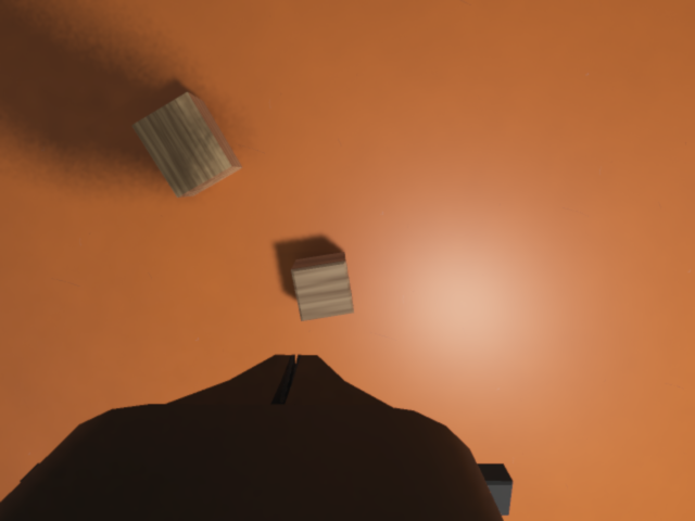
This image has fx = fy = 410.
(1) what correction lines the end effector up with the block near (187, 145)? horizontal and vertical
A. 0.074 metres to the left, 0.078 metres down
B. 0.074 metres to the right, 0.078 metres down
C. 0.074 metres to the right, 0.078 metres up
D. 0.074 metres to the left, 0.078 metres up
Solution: D
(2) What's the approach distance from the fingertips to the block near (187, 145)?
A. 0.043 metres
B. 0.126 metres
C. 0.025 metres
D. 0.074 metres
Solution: B
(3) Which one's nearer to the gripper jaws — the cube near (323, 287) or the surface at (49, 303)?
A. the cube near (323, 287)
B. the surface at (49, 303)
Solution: A
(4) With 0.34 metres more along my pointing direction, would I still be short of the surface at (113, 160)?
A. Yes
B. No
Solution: B
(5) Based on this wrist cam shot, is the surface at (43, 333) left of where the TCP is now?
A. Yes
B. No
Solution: A
